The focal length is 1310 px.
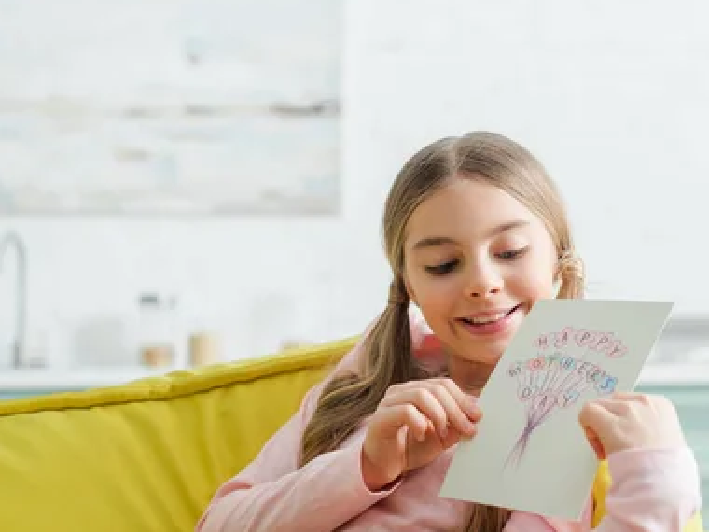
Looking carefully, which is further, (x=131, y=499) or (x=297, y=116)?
(x=297, y=116)

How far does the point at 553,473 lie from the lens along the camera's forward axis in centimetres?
123

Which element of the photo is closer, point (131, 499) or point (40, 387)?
point (131, 499)

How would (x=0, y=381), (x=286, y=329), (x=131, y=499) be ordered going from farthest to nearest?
1. (x=286, y=329)
2. (x=0, y=381)
3. (x=131, y=499)

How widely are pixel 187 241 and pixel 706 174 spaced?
5.04 feet

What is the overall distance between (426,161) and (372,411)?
30cm

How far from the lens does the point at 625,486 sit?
117 centimetres

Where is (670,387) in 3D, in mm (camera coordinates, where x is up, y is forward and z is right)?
(-300, 3235, 783)

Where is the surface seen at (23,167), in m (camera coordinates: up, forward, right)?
(0.28, 3.77, -0.95)

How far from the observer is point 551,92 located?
384 centimetres

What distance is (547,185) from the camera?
1550 mm

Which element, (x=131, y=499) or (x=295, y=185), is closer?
(x=131, y=499)

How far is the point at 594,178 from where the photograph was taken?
12.6 feet

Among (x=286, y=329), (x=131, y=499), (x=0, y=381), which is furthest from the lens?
(x=286, y=329)

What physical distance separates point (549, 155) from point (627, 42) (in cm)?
42

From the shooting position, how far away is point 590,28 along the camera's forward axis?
3.86 meters

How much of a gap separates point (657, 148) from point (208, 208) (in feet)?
4.37

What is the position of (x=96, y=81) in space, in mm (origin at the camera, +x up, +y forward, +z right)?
(534, 3797, -747)

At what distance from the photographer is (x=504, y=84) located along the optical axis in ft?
12.6

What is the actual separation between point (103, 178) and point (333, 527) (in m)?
2.49

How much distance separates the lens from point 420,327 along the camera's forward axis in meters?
1.68

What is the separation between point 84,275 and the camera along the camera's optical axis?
3.75 m

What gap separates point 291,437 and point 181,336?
7.24 feet
